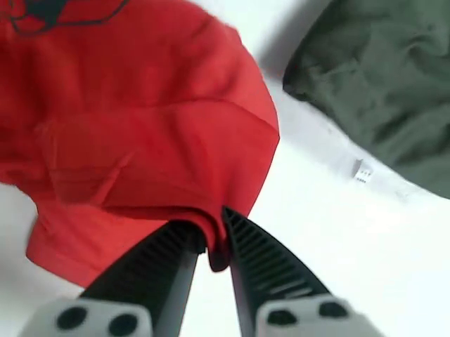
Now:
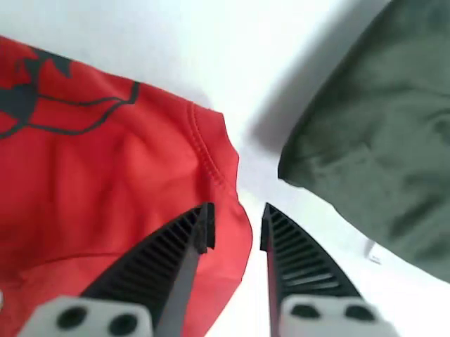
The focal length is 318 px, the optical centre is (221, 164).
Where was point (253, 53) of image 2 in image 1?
out of view
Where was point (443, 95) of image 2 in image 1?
[417, 24]
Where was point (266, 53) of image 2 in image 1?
out of view
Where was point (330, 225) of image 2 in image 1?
[324, 146]
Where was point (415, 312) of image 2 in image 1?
[397, 231]
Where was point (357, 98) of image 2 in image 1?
[349, 21]
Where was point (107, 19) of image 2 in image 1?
out of view
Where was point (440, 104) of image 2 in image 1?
[415, 31]
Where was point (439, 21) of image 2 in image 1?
out of view
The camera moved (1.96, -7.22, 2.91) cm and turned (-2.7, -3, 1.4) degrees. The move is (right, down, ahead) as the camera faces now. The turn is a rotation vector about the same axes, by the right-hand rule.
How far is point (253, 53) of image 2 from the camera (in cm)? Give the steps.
Same point in image 1: out of view, so can't triangulate
Depth by eye ≈ 21.0 cm
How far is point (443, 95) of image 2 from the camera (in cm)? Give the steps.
Same point in image 1: (417, 24)
Lens distortion: small
Corrected for the turn = (417, 24) rotated by (2.7, 3, -1.4) degrees = (442, -5)
Parallax in y = -5 - 95 = -100 px
Pixels from centre = -5 - 164 = -169 px
Depth = (focal length * move down - pixels from centre * move ahead) / parallax = (318 * (-7.22) - (-169) * 2.91) / (-100) = (-2295.96 - (-491.79)) / (-100) = -1804.17 / (-100) = 18.0 cm
